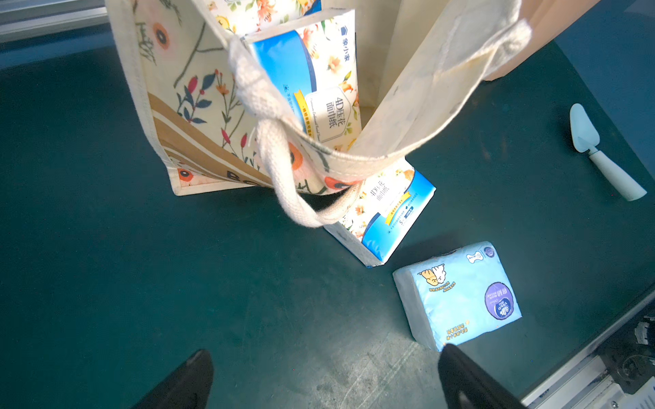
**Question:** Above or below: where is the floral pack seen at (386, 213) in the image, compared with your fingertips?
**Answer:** Above.

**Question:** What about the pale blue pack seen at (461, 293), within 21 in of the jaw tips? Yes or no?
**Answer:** Yes.

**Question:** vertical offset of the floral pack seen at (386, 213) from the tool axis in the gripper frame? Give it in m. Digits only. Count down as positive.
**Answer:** +0.039

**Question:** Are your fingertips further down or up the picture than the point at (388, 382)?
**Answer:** Up.

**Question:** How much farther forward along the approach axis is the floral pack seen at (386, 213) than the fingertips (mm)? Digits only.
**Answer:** 193

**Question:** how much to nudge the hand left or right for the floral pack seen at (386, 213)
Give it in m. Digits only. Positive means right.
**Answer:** +0.077

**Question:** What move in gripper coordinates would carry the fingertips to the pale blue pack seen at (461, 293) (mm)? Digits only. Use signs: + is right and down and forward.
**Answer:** +173, +126, +154

